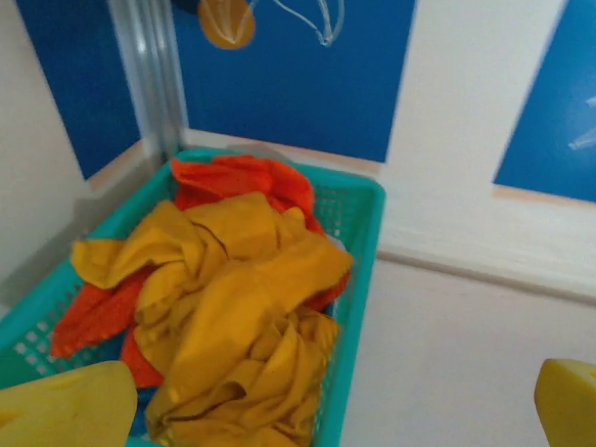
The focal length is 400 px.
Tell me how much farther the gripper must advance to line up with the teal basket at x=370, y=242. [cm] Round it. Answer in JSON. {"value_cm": 28}
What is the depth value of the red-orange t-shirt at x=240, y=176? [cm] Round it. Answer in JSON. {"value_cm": 45}
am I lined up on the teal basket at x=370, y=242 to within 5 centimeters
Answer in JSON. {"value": false}
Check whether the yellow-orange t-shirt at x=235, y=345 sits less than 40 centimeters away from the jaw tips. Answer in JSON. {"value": true}
